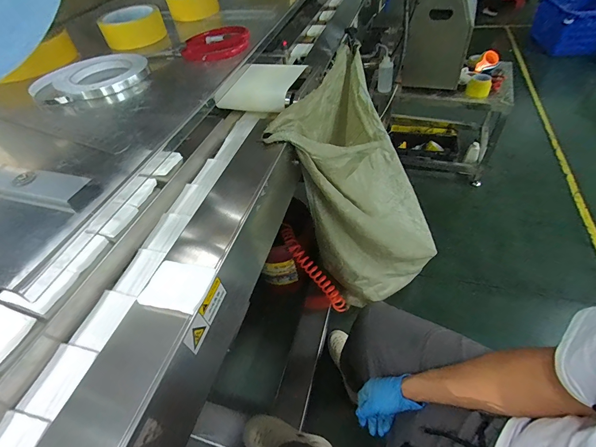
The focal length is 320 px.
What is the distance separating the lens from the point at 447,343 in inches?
25.65

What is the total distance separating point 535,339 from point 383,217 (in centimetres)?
81.3

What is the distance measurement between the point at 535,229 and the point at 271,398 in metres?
1.404

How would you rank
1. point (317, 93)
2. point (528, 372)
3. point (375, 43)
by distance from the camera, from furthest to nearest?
1. point (375, 43)
2. point (317, 93)
3. point (528, 372)

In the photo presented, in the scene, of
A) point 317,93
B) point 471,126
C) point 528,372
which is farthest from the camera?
point 471,126

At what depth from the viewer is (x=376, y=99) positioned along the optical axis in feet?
5.405

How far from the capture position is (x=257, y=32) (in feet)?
1.844

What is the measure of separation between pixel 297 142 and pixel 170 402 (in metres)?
0.670

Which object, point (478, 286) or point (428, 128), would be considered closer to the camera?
point (478, 286)

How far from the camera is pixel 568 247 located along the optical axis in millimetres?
1404

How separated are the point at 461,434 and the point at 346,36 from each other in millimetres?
1169

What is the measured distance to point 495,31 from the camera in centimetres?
217.8

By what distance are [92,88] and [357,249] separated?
871 mm

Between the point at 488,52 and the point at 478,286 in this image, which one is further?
the point at 488,52

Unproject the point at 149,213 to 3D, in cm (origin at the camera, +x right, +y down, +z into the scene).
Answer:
(-28.8, -2.0, 61.7)

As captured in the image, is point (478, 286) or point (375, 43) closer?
point (478, 286)

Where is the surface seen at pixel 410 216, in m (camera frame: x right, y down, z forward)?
(0.457, -0.028, 1.289)

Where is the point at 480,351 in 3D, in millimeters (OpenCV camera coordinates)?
(354, 248, 615)

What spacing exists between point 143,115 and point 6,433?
43.6 centimetres

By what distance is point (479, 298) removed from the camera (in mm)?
1353

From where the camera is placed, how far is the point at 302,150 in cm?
72.0

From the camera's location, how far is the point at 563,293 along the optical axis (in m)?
1.271

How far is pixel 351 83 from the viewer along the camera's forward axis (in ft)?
3.613
